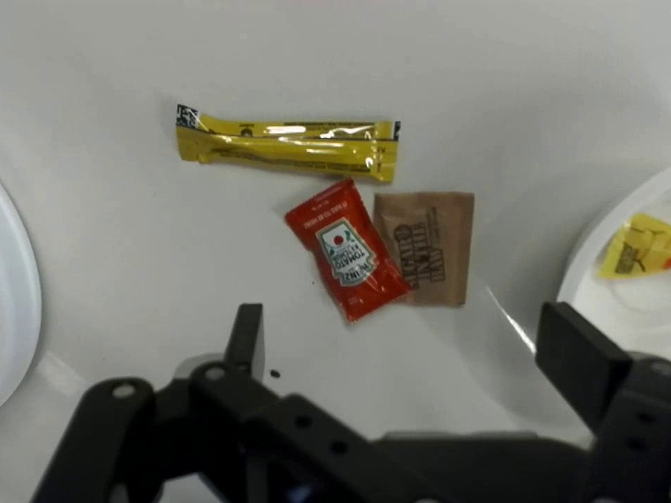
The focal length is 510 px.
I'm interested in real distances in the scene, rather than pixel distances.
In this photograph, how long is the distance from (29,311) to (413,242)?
20.5cm

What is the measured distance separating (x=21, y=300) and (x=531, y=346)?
27.5 cm

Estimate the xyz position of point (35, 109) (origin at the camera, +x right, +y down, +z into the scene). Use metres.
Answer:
(-0.148, -0.070, 0.247)

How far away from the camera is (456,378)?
0.301m

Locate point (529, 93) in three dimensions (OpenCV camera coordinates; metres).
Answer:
(0.091, -0.074, 0.248)

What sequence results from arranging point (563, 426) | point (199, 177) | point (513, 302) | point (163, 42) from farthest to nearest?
point (563, 426)
point (513, 302)
point (199, 177)
point (163, 42)

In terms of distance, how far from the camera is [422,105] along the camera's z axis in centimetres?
24.8

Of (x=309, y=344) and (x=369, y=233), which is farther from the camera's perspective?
(x=309, y=344)

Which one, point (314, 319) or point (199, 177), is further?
point (314, 319)

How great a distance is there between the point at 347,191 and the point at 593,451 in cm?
18.8

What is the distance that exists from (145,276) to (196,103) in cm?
9.8

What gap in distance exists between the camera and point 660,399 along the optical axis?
102mm

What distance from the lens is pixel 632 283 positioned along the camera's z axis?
282 millimetres

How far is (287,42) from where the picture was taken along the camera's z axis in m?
0.238

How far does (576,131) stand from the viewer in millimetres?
254

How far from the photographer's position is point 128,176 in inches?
10.16

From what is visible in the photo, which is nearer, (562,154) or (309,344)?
(562,154)

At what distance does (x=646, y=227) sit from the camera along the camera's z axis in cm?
26.0

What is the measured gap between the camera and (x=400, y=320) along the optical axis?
0.944 feet

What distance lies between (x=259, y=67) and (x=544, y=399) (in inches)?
9.61

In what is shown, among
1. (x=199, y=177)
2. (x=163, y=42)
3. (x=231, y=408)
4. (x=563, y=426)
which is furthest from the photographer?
(x=563, y=426)

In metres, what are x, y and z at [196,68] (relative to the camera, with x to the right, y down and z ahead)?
(-0.066, -0.087, 0.241)

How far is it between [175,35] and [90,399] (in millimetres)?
190
